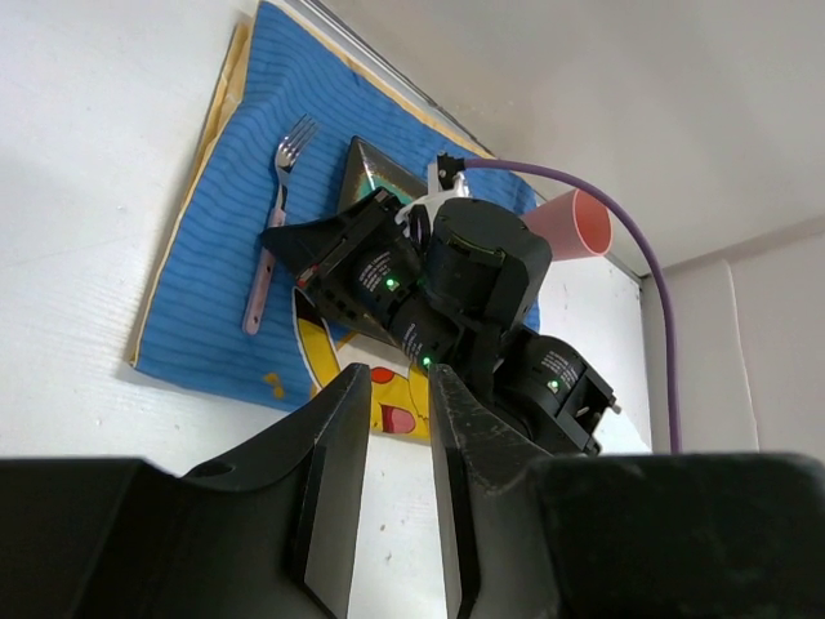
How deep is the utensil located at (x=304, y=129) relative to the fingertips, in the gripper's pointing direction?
36.1 centimeters
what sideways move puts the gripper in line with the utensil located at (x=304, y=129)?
9.9 centimeters to the left
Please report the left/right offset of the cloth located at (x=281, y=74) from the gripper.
11.6 centimeters to the left
